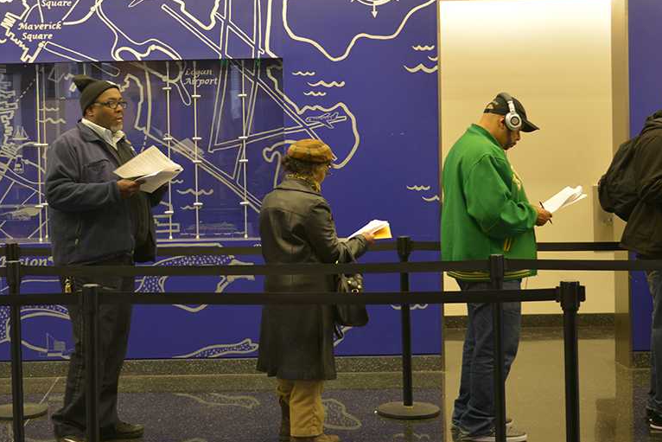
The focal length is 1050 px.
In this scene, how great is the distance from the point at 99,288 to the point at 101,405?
68.7 inches

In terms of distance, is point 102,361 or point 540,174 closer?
point 102,361

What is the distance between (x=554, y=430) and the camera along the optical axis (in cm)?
615

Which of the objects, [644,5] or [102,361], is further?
[644,5]

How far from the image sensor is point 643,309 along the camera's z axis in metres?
8.19

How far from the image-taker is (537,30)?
950 centimetres

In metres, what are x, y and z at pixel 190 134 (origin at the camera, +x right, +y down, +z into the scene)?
(-1.04, -0.64, 7.73)

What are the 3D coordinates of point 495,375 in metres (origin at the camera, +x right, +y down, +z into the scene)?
(0.77, 0.73, 5.13)

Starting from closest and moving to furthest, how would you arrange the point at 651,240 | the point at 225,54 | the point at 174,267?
the point at 174,267 < the point at 651,240 < the point at 225,54

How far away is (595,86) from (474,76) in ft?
3.51

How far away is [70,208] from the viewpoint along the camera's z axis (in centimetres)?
541

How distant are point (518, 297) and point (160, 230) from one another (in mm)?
3806

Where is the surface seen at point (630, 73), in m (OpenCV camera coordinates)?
(2.21, -1.11, 8.05)

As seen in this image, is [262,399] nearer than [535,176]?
Yes

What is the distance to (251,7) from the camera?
7664 millimetres

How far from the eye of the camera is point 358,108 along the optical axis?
780 cm

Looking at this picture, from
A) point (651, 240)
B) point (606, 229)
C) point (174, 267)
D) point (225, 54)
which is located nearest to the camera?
point (174, 267)

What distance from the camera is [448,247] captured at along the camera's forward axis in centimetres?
571

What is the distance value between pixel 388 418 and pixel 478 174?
1.73m

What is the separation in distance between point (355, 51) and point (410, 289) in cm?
181

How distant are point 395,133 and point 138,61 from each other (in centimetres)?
198

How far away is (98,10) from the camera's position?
756 centimetres

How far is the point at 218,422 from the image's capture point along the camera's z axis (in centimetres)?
626
